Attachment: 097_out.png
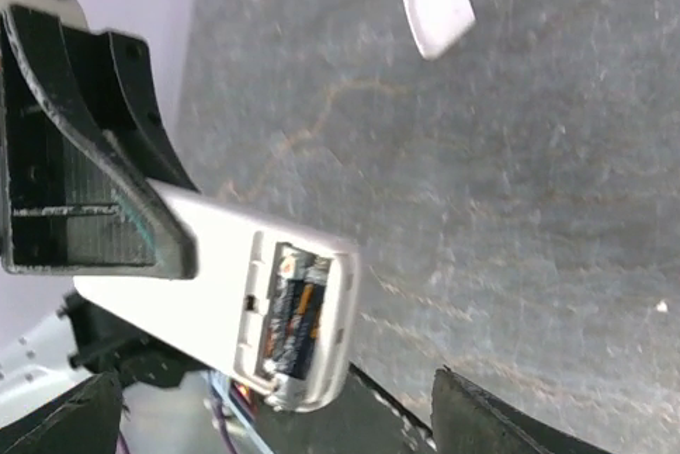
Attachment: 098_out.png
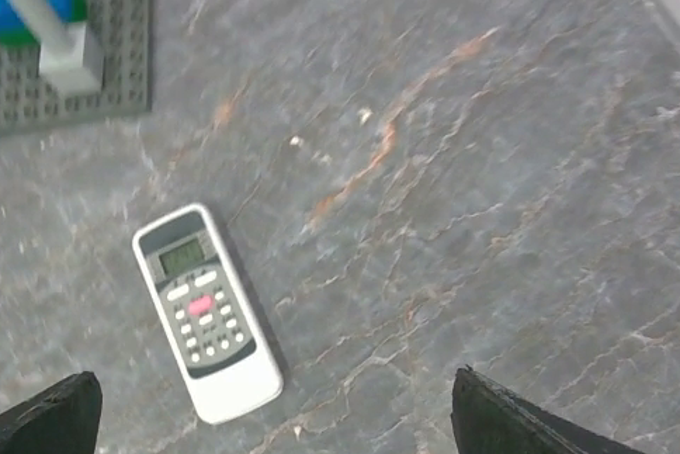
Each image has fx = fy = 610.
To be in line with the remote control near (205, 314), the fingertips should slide 4.3 cm left.
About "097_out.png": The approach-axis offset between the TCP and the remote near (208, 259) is 5.9 cm.
